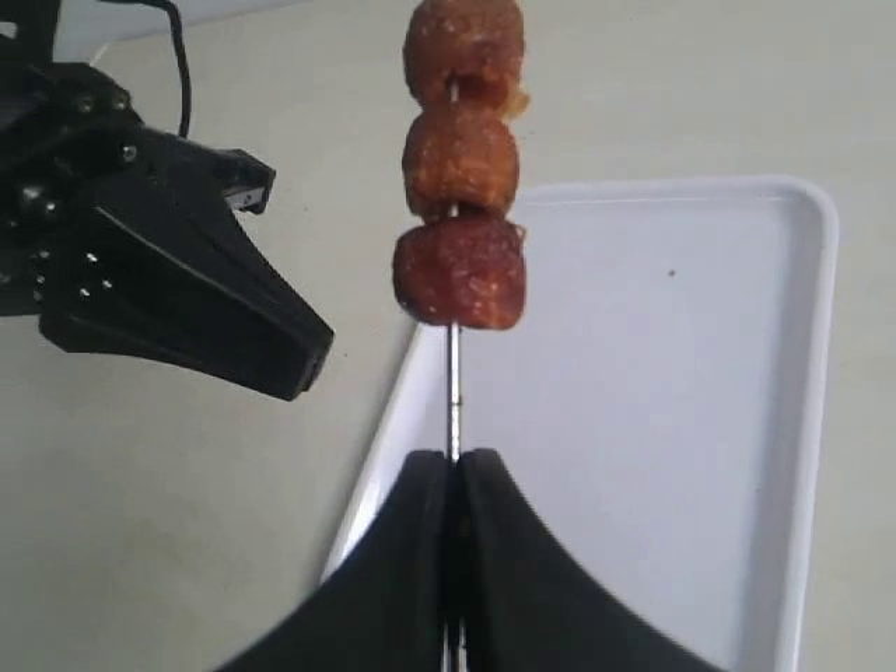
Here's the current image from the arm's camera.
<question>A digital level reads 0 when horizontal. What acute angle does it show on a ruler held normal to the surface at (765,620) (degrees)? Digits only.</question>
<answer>65</answer>
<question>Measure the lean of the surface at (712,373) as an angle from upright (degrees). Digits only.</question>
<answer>89</answer>
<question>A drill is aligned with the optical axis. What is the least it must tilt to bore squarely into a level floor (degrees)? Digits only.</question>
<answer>39</answer>
